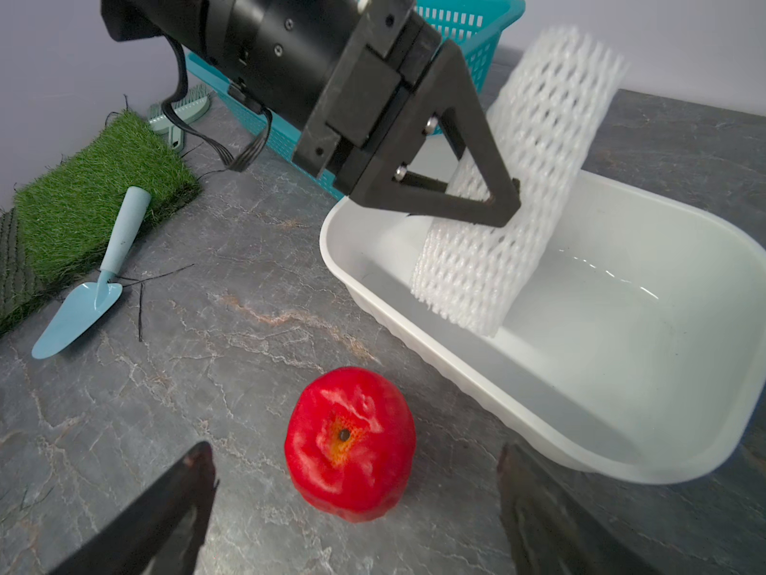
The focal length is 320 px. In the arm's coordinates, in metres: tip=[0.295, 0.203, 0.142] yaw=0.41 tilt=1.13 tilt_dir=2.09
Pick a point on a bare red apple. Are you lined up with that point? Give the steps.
Bare red apple: pixel (350, 444)
Where the gripper would land, going straight down: (384, 492)
Offset right in the image ≈ -0.015 m
Offset up in the image ≈ 0.018 m
Image right, in the arm's axes = (cos(yaw), sin(yaw)) = (cos(0.41), sin(0.41)) = (0.917, 0.399)
Image up, in the arm's axes = (-sin(yaw), cos(yaw)) = (-0.399, 0.917)
Move = offset right * image right + offset up * image up = -0.015 * (0.917, 0.399) + 0.018 * (-0.399, 0.917) = (-0.021, 0.011) m
Target = tip + move = (0.295, 0.203) + (-0.021, 0.011) = (0.274, 0.214) m
Length of the move = sqrt((-0.021)^2 + 0.011^2) = 0.024 m
Lined up (within 0.02 m)? 0.024 >= 0.02, so no
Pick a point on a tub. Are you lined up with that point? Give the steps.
Tub: pixel (611, 348)
Where the gripper would land, going straight down: (384, 492)
Offset right in the image ≈ 0.147 m
Offset up in the image ≈ 0.081 m
Image right, in the arm's axes = (cos(yaw), sin(yaw)) = (cos(0.41), sin(0.41)) = (0.917, 0.399)
Image up, in the arm's axes = (-sin(yaw), cos(yaw)) = (-0.399, 0.917)
Move = offset right * image right + offset up * image up = 0.147 * (0.917, 0.399) + 0.081 * (-0.399, 0.917) = (0.102, 0.133) m
Target = tip + move = (0.295, 0.203) + (0.102, 0.133) = (0.397, 0.336) m
Length of the move = sqrt(0.102^2 + 0.133^2) = 0.168 m
Lined up (within 0.02 m)? 0.168 >= 0.02, so no
